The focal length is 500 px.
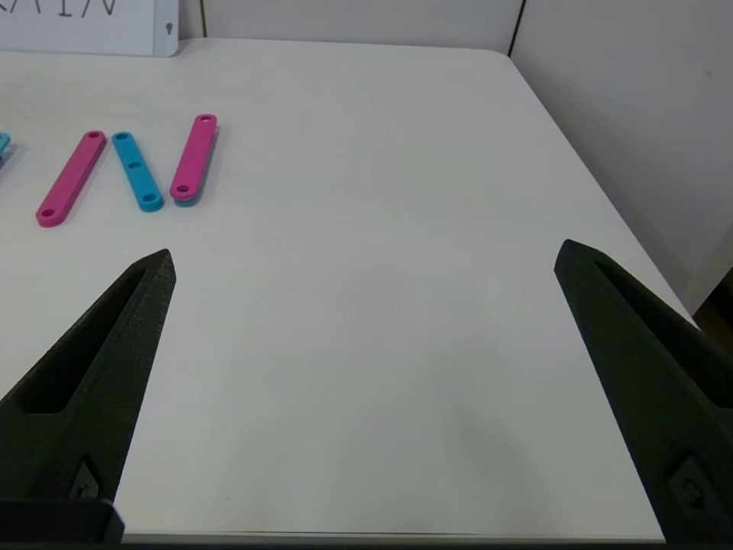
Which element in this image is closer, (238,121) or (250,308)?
(250,308)

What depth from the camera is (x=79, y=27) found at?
0.55m

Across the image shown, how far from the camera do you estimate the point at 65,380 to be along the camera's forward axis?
0.278ft

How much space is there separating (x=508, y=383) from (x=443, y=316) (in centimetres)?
5.4

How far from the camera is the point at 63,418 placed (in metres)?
0.07

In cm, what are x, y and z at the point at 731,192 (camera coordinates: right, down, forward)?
(26.4, -6.0, 38.2)

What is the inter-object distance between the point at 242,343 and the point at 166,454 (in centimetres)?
7.1

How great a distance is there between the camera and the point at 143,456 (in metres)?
0.21

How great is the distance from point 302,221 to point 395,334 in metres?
0.12

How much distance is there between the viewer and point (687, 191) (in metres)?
0.42

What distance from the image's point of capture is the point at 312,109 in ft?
1.62

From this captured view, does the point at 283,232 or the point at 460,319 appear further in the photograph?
the point at 283,232

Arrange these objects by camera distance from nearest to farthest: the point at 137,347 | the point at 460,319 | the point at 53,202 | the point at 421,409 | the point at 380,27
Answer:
the point at 137,347
the point at 421,409
the point at 460,319
the point at 53,202
the point at 380,27

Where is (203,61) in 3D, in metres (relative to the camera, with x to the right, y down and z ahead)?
(-0.190, -0.248, 0.565)

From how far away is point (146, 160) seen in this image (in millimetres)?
399

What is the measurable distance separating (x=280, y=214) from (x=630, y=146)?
33.5cm

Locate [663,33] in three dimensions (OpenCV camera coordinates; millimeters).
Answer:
(246, -201, 434)

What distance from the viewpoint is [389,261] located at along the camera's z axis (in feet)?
1.09

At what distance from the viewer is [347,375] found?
259 mm

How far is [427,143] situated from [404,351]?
0.25m

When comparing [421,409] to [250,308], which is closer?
[421,409]

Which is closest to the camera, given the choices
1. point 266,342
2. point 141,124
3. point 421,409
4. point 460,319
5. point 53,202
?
point 421,409

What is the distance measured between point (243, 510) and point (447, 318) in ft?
0.51
